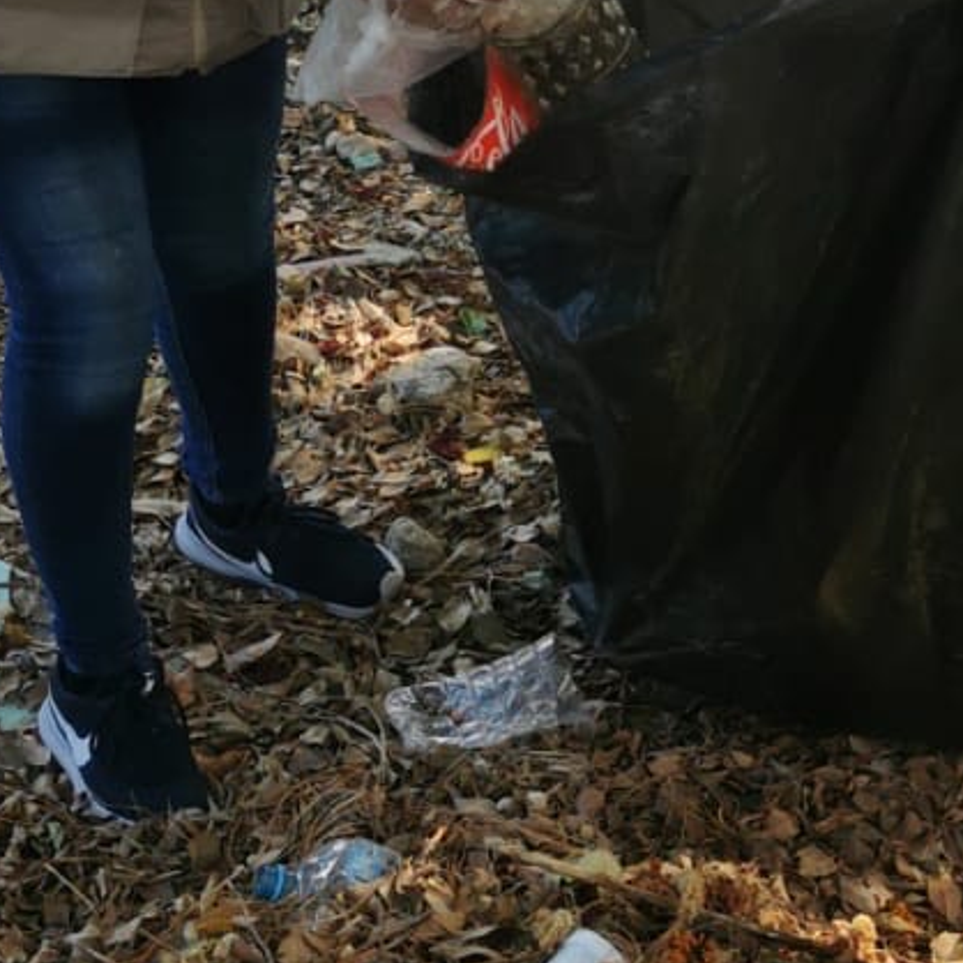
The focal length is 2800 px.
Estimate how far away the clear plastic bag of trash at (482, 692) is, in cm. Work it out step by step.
Opposite edges: (398, 742), (577, 680)
Real size: about 19.2 cm
Size in the image = sqrt((577 - 398)^2 + (742 - 680)^2) = 189 px
Depth = focal length * real size / size in the image = 2800 * 19.2 / 189 = 284.4 cm
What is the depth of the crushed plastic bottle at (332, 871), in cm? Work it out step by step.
Opposite edges: (250, 889), (392, 856)
Real size: about 13.7 cm
Size in the image = sqrt((392 - 250)^2 + (889 - 856)^2) = 146 px
Depth = focal length * real size / size in the image = 2800 * 13.7 / 146 = 262.7 cm
